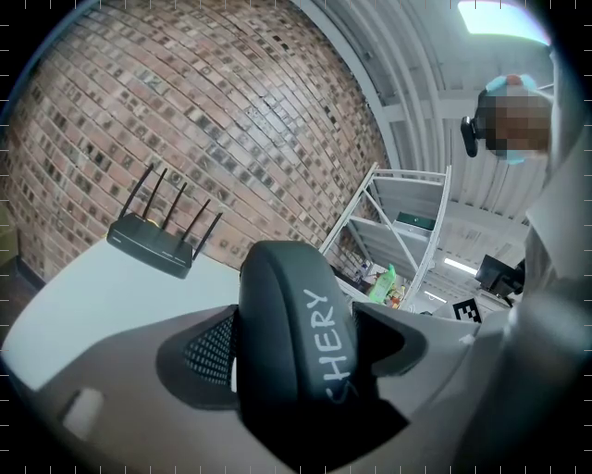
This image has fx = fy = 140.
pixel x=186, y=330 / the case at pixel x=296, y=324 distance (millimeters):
59
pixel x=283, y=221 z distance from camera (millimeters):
742
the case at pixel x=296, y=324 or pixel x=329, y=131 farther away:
pixel x=329, y=131
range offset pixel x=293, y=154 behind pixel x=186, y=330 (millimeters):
602
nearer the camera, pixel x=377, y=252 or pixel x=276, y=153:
pixel x=276, y=153
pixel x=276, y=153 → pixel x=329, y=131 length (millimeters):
406
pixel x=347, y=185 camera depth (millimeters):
954
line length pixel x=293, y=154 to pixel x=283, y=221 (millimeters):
347
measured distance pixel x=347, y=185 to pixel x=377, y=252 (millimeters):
690
